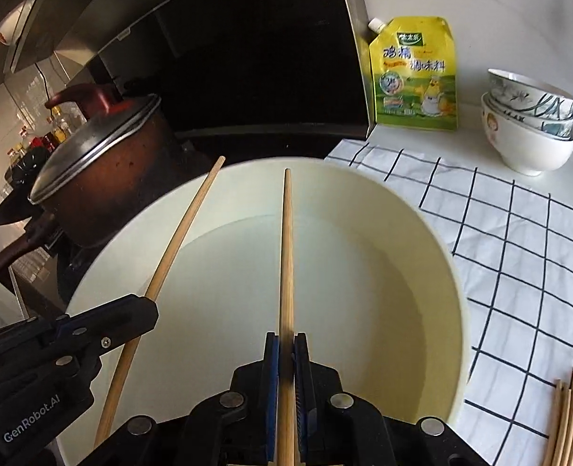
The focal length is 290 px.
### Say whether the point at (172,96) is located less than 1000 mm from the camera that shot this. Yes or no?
yes

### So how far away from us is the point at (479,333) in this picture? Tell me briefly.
Roughly 173 mm from the viewpoint.

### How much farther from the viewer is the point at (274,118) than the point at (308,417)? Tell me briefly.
By about 407 mm.

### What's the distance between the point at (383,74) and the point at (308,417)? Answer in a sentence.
That's roughly 438 mm.

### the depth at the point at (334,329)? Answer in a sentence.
That's 185 mm.

